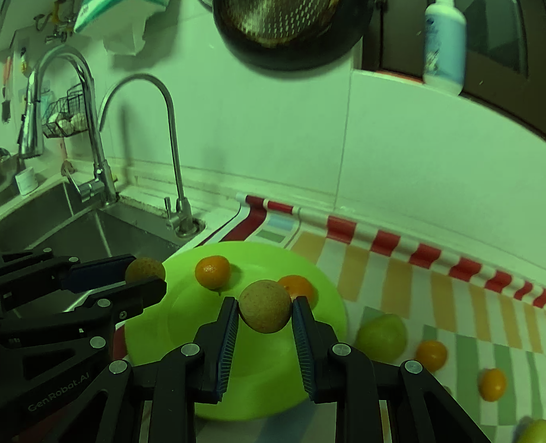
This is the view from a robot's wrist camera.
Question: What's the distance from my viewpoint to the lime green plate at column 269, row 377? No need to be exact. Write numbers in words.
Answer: seven inches

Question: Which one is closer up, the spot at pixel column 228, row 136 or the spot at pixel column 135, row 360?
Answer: the spot at pixel column 135, row 360

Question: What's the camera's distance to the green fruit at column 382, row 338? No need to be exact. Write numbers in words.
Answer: seven inches

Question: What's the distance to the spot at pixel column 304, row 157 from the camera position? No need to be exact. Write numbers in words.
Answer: fourteen inches

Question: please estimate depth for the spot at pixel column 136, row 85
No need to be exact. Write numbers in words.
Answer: sixteen inches

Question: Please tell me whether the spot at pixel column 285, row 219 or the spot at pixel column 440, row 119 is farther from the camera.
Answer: the spot at pixel column 285, row 219

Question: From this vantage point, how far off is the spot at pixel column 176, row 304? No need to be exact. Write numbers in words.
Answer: nine inches

